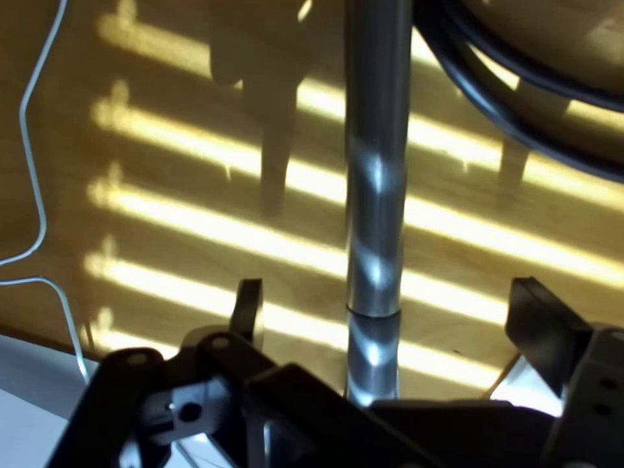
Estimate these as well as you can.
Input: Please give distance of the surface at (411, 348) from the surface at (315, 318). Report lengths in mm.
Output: About 42 millimetres apart.
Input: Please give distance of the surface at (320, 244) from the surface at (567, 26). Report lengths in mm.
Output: About 118 millimetres apart.
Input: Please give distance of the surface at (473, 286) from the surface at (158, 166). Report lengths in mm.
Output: About 132 millimetres apart.
